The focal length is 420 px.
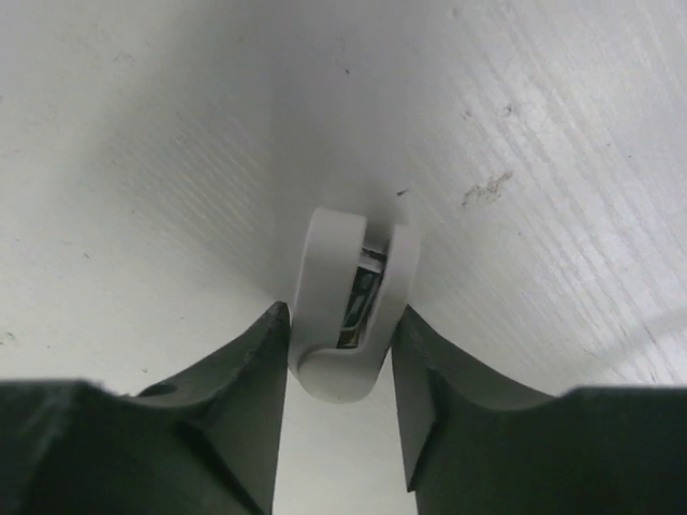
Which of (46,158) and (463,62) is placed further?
(46,158)

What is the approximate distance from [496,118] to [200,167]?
0.088 meters

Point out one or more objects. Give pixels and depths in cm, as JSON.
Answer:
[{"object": "thin metal strip", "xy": [360, 295], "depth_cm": 13.0}]

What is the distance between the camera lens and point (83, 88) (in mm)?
118

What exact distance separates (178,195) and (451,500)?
114mm

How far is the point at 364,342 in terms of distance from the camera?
0.131 meters

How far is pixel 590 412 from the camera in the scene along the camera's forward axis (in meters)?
0.034

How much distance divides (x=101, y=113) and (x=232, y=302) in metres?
0.075

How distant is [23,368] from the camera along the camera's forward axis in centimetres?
19.5

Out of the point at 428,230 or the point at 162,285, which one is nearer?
the point at 428,230

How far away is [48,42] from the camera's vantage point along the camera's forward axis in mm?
111

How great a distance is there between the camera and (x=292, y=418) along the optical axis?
197 millimetres

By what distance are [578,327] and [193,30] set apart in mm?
155

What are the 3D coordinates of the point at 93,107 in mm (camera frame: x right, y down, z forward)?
(-73, -45, 121)

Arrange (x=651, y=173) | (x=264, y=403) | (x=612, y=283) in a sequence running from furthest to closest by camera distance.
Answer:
(x=612, y=283)
(x=651, y=173)
(x=264, y=403)

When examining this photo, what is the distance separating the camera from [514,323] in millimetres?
151

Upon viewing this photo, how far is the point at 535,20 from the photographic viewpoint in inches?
3.88

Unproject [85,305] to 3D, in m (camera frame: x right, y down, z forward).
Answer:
(-0.105, 0.018, 0.167)
